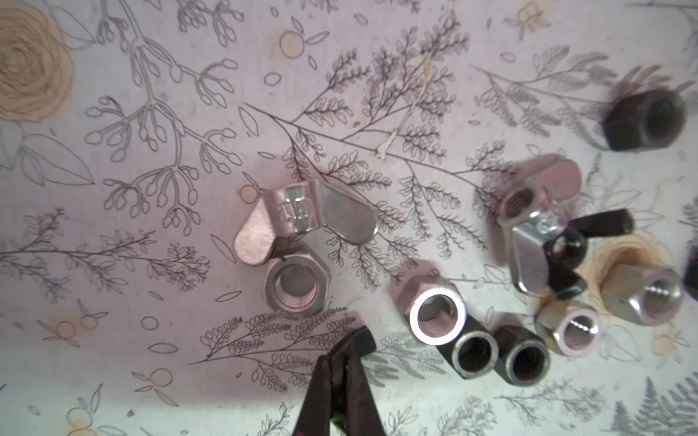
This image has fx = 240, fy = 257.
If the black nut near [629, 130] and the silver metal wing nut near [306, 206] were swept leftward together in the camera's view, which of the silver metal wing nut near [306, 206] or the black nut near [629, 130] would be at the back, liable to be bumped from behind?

the black nut

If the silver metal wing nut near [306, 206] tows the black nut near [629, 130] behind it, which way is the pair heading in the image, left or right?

left

